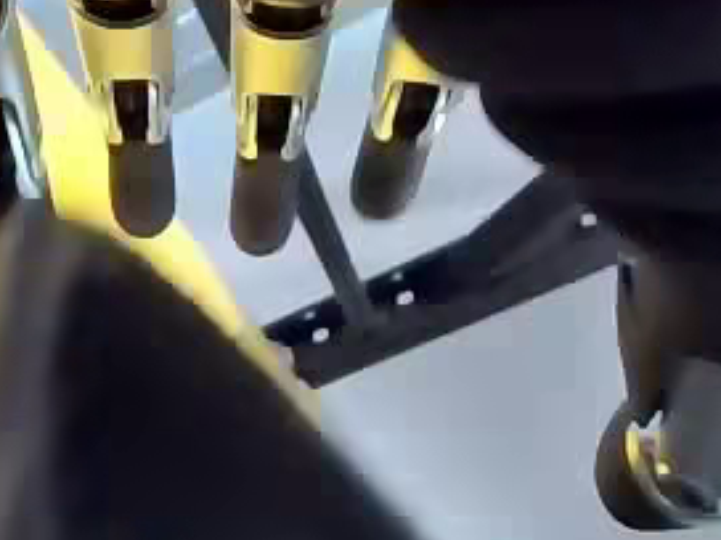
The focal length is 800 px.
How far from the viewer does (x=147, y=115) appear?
0.498ft

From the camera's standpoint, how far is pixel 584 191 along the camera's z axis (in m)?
0.076

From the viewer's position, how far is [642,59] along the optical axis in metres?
0.052

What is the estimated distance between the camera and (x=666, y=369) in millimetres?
111

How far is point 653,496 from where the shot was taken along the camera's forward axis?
16.2 cm

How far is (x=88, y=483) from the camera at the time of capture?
92 millimetres

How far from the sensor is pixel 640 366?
0.121 meters

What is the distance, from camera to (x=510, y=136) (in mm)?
76

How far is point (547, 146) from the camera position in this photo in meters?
0.073
